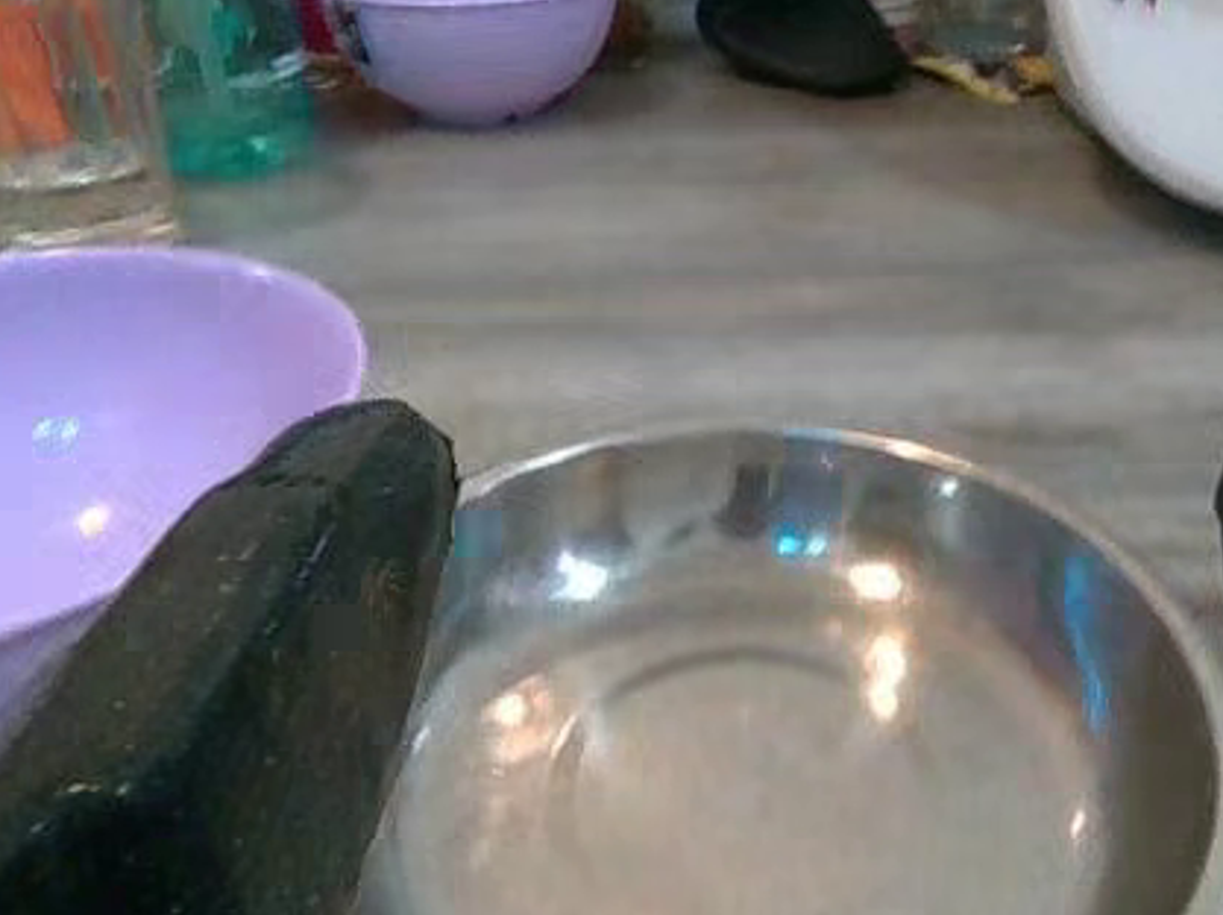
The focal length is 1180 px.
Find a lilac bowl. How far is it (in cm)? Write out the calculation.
Position in the image: (479, 36)
Opposite edges: (339, 45), (609, 28)
Size in pixels = sqrt((609 - 339)^2 + (45 - 28)^2) = 271 px
True size ≈ 12.1 cm
Distance = focal length * true size / size in pixels = 1180 * 12.1 / 271 = 52.7 cm
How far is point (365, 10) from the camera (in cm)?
51.0
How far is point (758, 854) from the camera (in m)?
0.199
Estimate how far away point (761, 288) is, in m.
0.401
